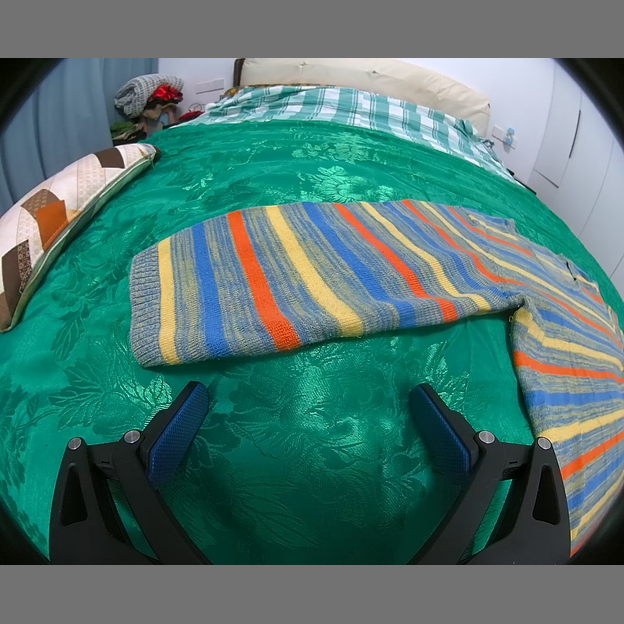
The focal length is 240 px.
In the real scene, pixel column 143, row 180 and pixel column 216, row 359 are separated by 12.2 in, point to point.
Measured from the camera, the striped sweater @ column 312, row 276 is 4.7 in away.
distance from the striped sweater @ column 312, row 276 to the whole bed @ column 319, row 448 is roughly 3.1 in
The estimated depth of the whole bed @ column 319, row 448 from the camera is 3.0 in.
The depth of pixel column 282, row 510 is 2.4 in.
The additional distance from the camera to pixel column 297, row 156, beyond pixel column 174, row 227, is 4.4 in.
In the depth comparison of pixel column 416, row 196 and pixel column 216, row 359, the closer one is pixel column 216, row 359.
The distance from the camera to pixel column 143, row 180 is 9.2 in.
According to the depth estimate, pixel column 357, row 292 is 4.4 in from the camera.
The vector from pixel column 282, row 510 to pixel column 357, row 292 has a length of 3.8 in.
